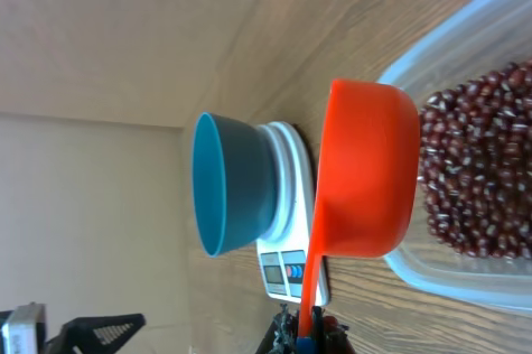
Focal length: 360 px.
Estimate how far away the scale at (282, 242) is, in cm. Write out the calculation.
Real size ~ 21.6 cm
Opposite edges: (284, 299), (286, 123)
Size in pixels = sqrt((286 - 284)**2 + (299 - 123)**2) = 176 px
Depth = focal length * real size / size in pixels = 360 * 21.6 / 176 = 44.2 cm
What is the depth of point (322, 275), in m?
0.385
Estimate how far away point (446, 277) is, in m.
0.165
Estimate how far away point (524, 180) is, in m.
0.170
